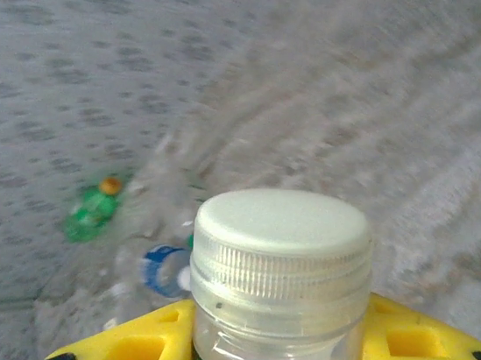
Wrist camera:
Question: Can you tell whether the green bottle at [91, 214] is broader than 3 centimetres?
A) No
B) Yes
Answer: B

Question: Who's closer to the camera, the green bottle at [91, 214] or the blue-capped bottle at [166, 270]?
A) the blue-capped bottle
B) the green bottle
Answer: A

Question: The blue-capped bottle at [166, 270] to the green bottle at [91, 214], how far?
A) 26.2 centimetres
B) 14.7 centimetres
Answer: A

